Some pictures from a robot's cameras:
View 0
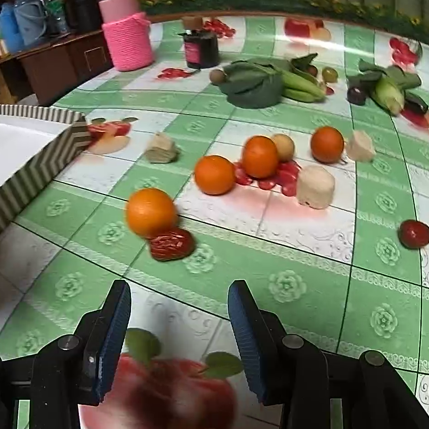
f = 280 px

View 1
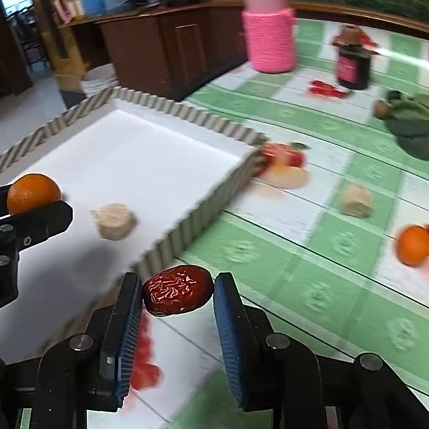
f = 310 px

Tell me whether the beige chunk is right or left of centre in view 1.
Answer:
left
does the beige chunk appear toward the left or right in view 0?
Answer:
right
